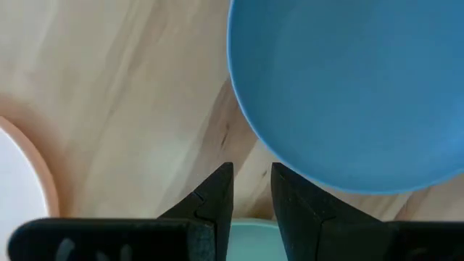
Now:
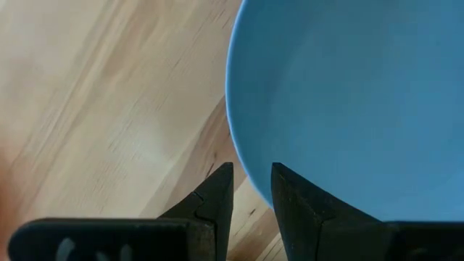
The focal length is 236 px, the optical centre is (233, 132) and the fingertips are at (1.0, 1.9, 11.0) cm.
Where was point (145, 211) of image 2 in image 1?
[168, 193]
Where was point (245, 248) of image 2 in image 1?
[262, 207]
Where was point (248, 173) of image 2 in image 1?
[259, 136]
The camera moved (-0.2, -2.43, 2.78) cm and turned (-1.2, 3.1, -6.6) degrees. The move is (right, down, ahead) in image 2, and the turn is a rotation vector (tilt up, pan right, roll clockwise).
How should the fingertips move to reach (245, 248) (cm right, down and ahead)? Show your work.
Same point in image 1: (262, 207)
Lens distortion: small
Without the rotation = (262, 207) rotated by (1.2, -3.1, 6.6) degrees = (241, 203)
Shift in y = 203 - 248 = -45 px
Pixels from centre = 203 - 132 = 71 px
Depth = (focal length * move down - pixels from centre * move ahead) / shift = (236 * (-2.43) - 71 * 2.78) / (-45) = (-573.48 - 197.38) / (-45) = -770.86 / (-45) = 17.1 cm
Right of the camera = (x - centre x) * depth / focal length = (245 - 233) * 17.1 / 236 = 0.9 cm
Down from the camera = (y - centre y) * depth / focal length = (248 - 132) * 17.1 / 236 = 8.4 cm
Offset = (right, down, depth) - fingertips = (0.9, 8.4, 17.1) - (1.0, 1.9, 11.0) = (-0.1, 6.5, 6.1) cm
Between the fingers? no
